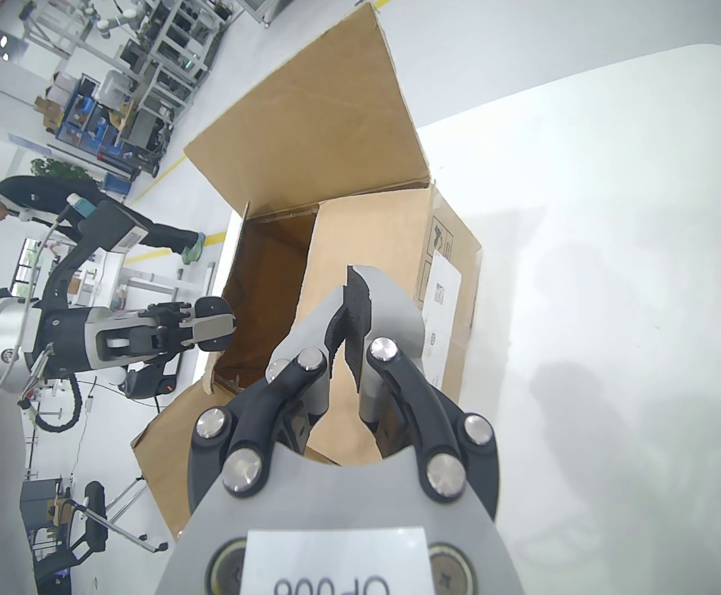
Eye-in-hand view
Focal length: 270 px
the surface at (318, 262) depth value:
26.4 centimetres.
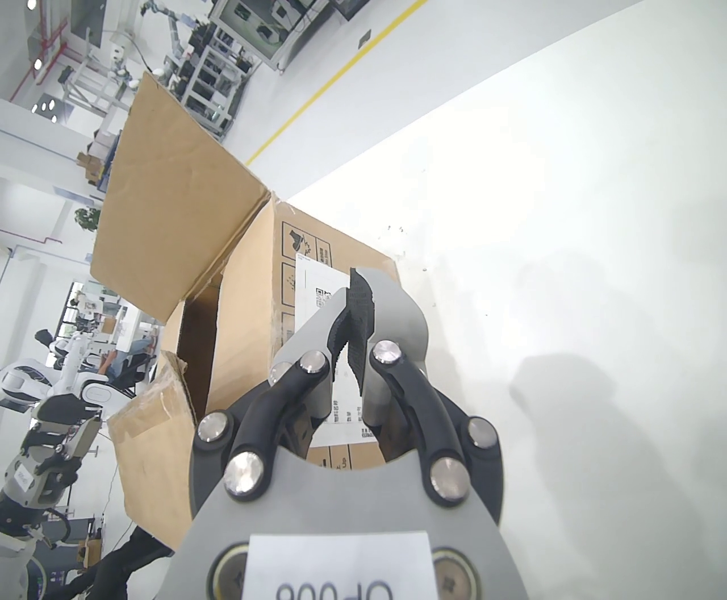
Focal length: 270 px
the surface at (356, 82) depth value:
171.3 centimetres.
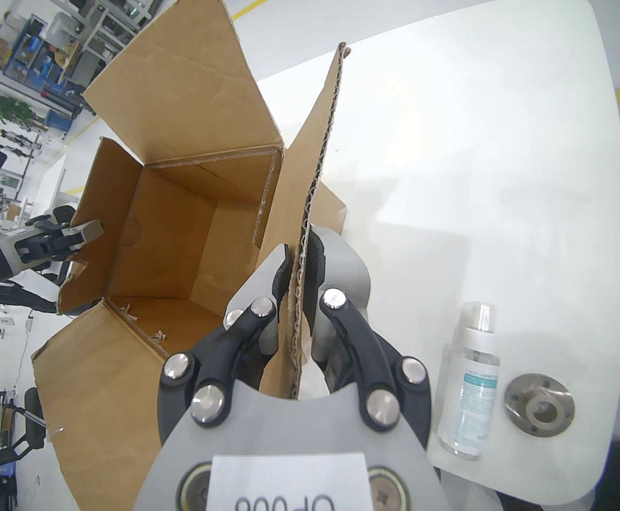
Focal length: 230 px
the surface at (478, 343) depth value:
20.4 centimetres.
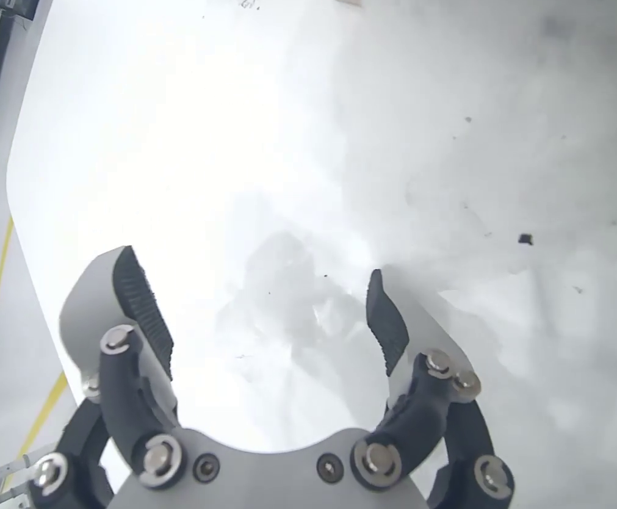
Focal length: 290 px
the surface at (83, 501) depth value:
5.4 centimetres.
